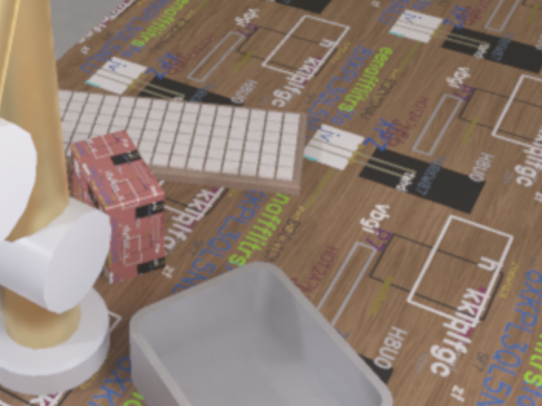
camera to the keyboard at pixel column 195, row 139 distance pls
(in cm)
Answer: It's about 107.1 cm away.
closest to cam between the point at column 309, row 81 and the point at column 105, row 277?
Answer: The point at column 105, row 277.
distance the box at pixel column 125, row 201 and the bin at pixel column 257, row 392
(in cm)
Answer: About 20.2 cm apart.
closer one? the box at pixel column 125, row 201 / the point at column 385, row 107
Answer: The box at pixel column 125, row 201, by the look of it.
Between the point at column 68, row 64 and the bin at pixel column 257, row 392, which is at greater depth?
Answer: The point at column 68, row 64 is farther.
I want the depth gap: how far behind the point at column 11, row 363 is the point at column 169, row 249, in cm?
Answer: I'd say 16.1 cm.
what is distance of the point at column 362, row 394 to the camera
(in cm)
Answer: The camera is 80.7 cm from the point at column 362, row 394.
